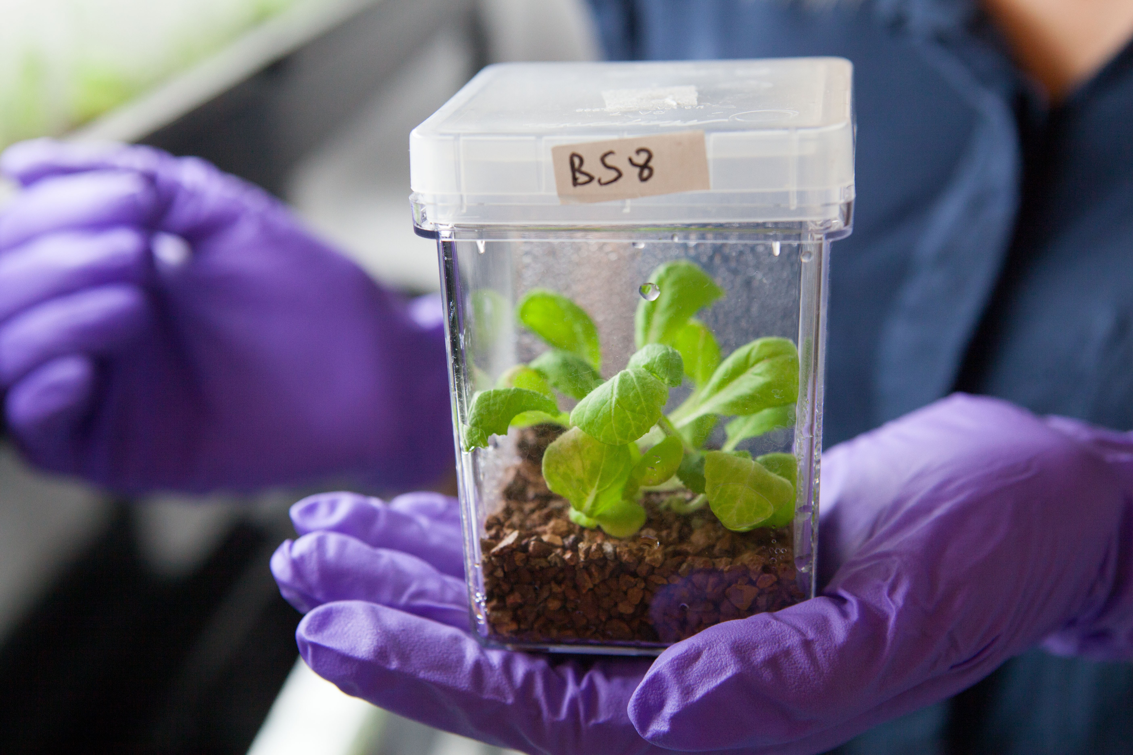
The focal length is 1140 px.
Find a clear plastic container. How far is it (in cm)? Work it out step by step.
Location: (638, 339)
Edges: (620, 651), (652, 67)
Apparent span = √((652 - 620)² + (651 - 67)²) = 585 px
Physical span ≈ 11.2 cm
Distance from the camera = focal length × physical span / apparent span = 1140 × 11.2 / 585 = 21.8 cm
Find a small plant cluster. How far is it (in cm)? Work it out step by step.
Location: (634, 410)
Edges: (501, 376), (793, 457)
Apparent span = √((793 - 501)² + (457 - 376)²) = 303 px
Physical span ≈ 5.7 cm
Distance from the camera = focal length × physical span / apparent span = 1140 × 5.7 / 303 = 21.4 cm
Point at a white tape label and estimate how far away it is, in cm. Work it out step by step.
Location: (631, 168)
Edges: (555, 174), (707, 160)
Apparent span = √((707 - 555)² + (174 - 160)²) = 153 px
Physical span ≈ 2.6 cm
Distance from the camera = focal length × physical span / apparent span = 1140 × 2.6 / 153 = 19.4 cm
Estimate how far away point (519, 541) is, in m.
0.22
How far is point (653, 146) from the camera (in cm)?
19.2
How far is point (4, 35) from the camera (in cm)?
31.1
